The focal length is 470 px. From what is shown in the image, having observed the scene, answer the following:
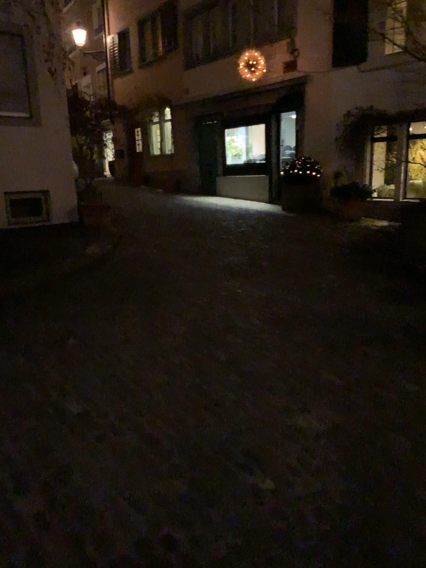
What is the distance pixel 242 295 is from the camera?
462 centimetres

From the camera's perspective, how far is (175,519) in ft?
5.84

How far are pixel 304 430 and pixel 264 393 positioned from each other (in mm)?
424

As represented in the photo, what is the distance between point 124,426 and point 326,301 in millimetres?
2585

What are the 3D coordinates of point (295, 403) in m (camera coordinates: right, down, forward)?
(0.46, 0.70, 2.62)

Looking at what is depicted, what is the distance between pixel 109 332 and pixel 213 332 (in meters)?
0.81

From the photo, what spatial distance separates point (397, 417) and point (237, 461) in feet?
3.12

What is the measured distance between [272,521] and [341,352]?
1.72 m

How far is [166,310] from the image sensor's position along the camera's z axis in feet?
13.8

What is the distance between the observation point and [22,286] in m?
4.88

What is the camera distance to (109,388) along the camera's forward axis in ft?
9.21

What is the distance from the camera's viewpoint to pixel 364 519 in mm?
1776

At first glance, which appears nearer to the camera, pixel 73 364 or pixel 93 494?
pixel 93 494

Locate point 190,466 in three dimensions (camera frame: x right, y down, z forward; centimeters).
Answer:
(-9, 83, 208)

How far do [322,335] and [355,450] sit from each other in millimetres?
1477

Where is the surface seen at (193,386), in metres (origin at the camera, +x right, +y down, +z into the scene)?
(-0.11, 0.65, 2.83)

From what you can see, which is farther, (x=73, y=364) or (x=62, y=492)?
(x=73, y=364)

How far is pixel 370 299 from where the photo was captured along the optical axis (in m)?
4.52

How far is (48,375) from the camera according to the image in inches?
118

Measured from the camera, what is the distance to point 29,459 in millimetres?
2154
